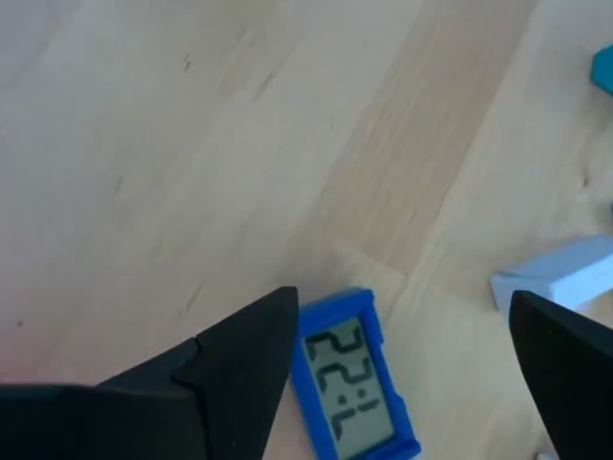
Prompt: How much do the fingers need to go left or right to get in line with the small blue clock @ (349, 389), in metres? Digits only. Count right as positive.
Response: -0.015

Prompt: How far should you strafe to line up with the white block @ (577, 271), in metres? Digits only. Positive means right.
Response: 0.074

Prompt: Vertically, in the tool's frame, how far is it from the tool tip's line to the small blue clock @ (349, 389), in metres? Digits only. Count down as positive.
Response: 0.045

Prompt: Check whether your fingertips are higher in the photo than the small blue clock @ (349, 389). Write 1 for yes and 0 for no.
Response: 1

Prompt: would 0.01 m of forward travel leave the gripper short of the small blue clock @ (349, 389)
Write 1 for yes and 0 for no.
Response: 1

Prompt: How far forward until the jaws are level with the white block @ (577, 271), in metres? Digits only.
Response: 0.051

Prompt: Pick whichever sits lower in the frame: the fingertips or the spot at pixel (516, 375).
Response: the spot at pixel (516, 375)

